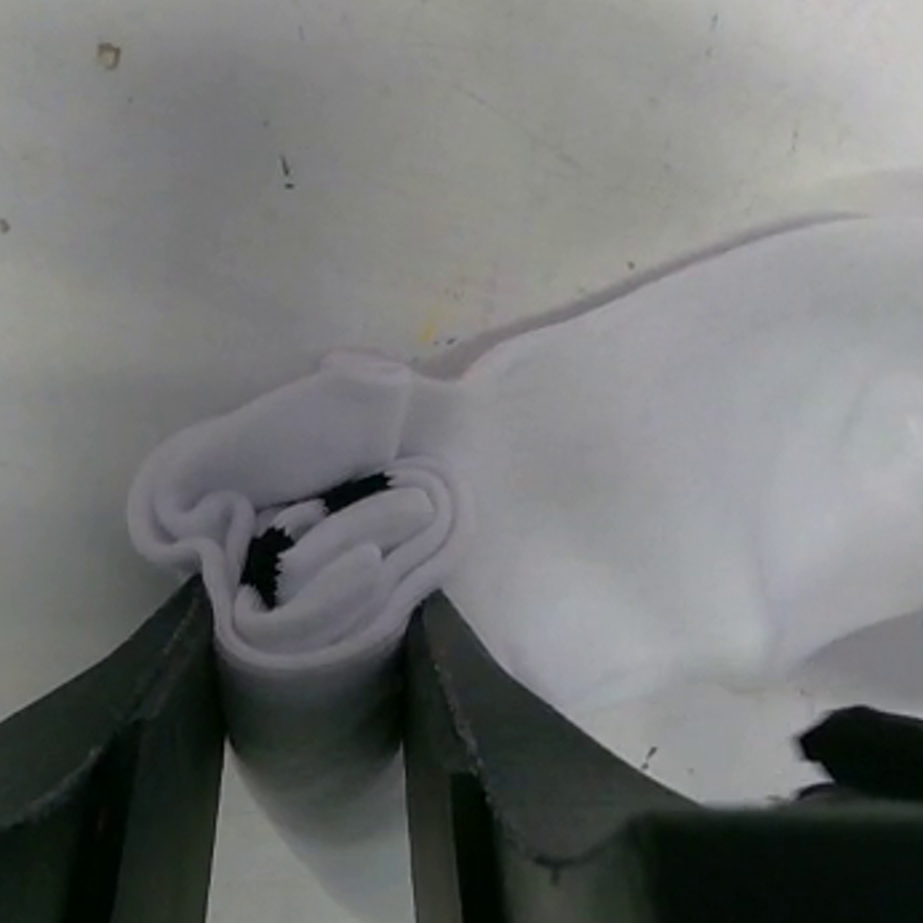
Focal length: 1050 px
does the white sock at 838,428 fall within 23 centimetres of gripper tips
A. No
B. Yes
B

